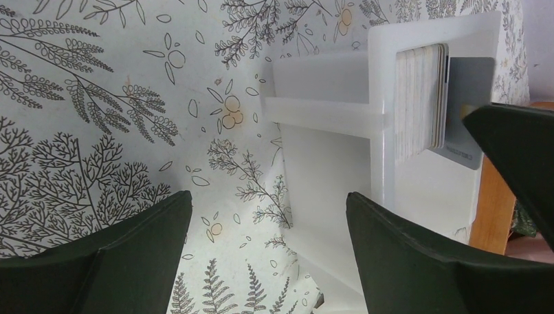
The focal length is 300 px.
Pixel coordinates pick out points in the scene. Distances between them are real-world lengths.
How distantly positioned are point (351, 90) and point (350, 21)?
0.10m

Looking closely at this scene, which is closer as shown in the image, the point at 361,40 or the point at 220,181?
the point at 220,181

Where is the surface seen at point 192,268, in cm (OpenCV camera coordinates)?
(-4.8, 6.3, 16.6)

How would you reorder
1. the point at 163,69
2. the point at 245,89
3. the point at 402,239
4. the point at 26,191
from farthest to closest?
the point at 245,89 → the point at 163,69 → the point at 26,191 → the point at 402,239

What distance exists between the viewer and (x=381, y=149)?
4.78 inches

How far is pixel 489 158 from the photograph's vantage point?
5.32 inches

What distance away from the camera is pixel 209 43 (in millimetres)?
146

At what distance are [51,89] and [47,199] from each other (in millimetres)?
44

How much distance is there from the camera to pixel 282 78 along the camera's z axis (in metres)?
0.17

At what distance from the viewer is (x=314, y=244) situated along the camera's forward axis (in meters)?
0.18

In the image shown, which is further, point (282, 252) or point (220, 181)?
point (282, 252)

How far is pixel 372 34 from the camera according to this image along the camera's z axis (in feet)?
0.35

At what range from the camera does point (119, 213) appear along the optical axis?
0.445 feet

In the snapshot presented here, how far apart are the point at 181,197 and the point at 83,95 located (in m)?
0.06

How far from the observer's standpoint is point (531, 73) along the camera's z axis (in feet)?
1.74

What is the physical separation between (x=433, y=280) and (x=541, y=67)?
2.127 ft

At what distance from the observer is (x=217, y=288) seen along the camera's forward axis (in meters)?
0.18

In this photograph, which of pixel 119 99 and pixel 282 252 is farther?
pixel 282 252

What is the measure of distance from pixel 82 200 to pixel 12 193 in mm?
23

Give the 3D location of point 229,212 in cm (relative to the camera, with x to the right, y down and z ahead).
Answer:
(-2.8, 3.3, 17.4)

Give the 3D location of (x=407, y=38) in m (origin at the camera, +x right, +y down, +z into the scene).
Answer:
(0.051, -0.046, 0.116)

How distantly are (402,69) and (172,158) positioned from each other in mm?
114

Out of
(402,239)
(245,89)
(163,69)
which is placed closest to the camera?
(402,239)
